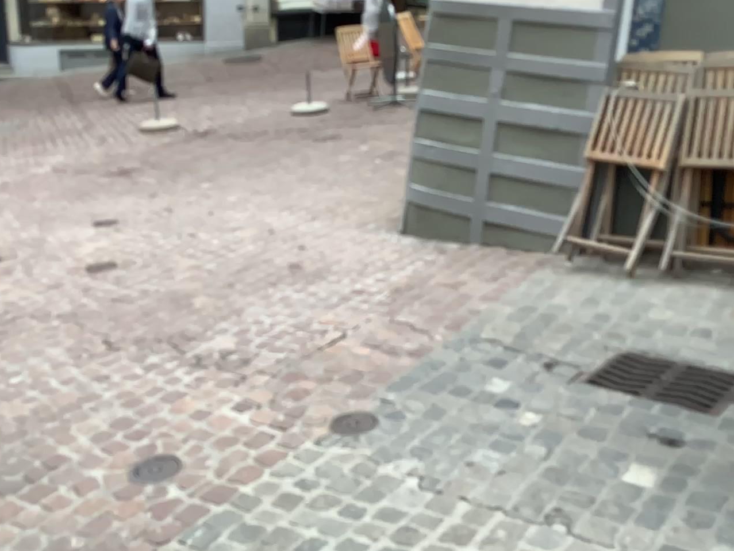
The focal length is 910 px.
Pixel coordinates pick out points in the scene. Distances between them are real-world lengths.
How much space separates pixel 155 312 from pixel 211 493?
181 centimetres

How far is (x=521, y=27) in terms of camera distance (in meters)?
4.80

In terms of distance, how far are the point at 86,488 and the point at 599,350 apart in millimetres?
2024

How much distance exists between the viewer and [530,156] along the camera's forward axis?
4903 millimetres

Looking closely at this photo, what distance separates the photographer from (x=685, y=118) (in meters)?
4.35

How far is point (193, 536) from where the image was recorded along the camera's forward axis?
2623 millimetres

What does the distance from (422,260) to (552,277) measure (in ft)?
2.46

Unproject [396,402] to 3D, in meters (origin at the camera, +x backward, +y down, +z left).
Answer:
(-3.35, 0.46, -0.11)

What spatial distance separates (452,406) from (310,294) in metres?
1.45

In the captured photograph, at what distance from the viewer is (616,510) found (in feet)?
8.56

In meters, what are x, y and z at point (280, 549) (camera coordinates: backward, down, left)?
(-2.53, 0.76, 0.24)

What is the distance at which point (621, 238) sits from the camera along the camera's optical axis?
181 inches

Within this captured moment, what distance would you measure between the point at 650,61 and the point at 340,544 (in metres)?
2.96

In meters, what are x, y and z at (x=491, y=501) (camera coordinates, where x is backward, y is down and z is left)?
(-2.69, 0.66, -0.36)

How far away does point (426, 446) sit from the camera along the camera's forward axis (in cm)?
303

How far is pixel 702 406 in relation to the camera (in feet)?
10.4

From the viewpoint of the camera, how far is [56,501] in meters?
2.86
